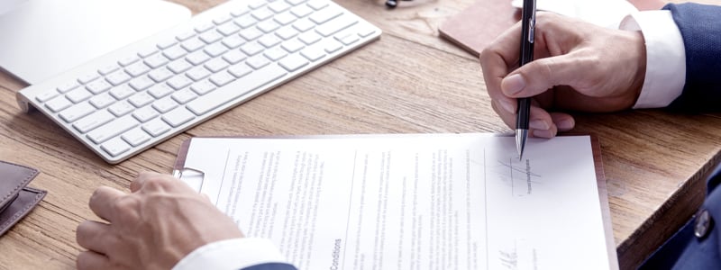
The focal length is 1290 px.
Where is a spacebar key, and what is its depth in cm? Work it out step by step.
Pixel: (235, 89)
Edges: (190, 110), (282, 67)
Span in pixels = sqrt((282 - 190)**2 + (110 - 67)**2) = 102 px
True span ~ 8.0 cm
Distance from the camera = focal length * true span / span in pixels = 1290 * 8.0 / 102 = 101.2 cm
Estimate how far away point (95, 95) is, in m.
1.017
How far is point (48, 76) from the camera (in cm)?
104.8
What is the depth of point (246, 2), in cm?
111.9
